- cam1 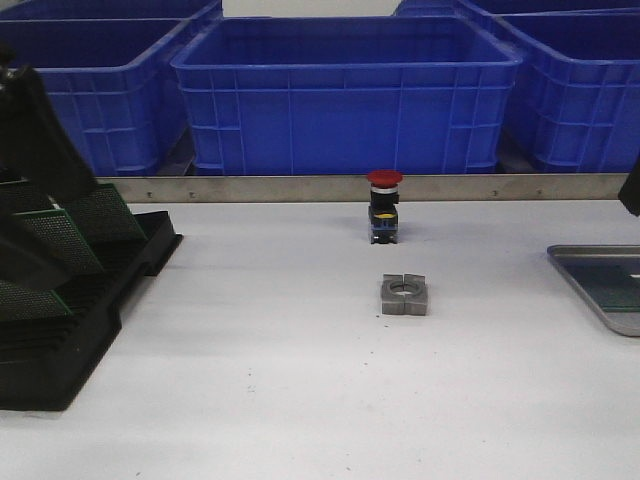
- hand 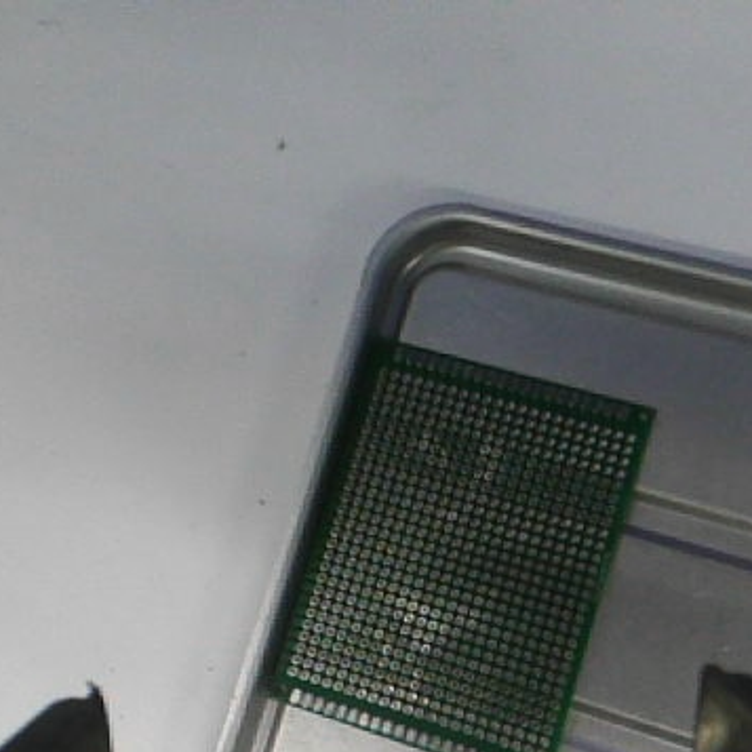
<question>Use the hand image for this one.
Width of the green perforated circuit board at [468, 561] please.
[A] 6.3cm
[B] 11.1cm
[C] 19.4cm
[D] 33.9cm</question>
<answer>[A] 6.3cm</answer>
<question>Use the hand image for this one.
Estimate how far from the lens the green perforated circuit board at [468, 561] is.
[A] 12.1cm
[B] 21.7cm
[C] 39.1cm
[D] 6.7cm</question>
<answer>[B] 21.7cm</answer>
